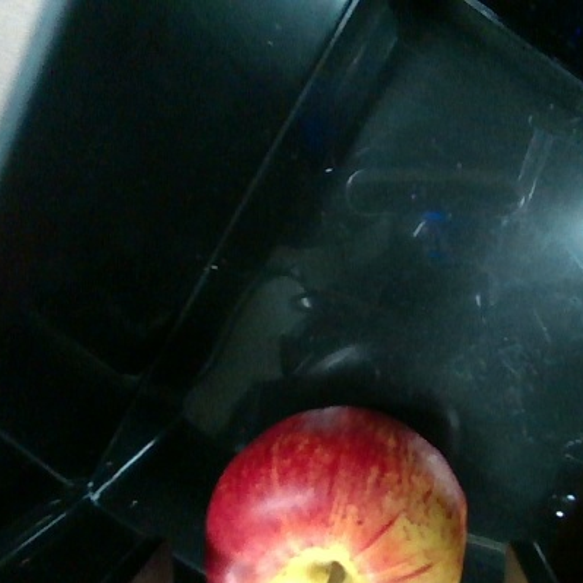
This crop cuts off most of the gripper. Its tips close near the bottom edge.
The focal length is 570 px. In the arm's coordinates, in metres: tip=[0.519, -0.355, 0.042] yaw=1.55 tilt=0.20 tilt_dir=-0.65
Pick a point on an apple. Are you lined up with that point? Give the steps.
Apple: at (338, 512)
Going straight down, the gripper lands at: (338, 571)
Offset right in the image ~ 0.005 m
Offset up in the image ~ 0.032 m
Image right, in the arm's axes = (cos(yaw), sin(yaw)) = (cos(1.55), sin(1.55)) = (0.021, 1.000)
Image up, in the arm's axes = (-sin(yaw), cos(yaw)) = (-1.000, 0.021)
Move = offset right * image right + offset up * image up = 0.005 * (0.021, 1.000) + 0.032 * (-1.000, 0.021) = (-0.032, 0.006) m
Target = tip + move = (0.519, -0.355) + (-0.032, 0.006) = (0.487, -0.349) m
Length of the move = sqrt((-0.032)**2 + 0.006**2) = 0.033 m
Lined up (within 0.02 m)? 0.033 >= 0.02, so no
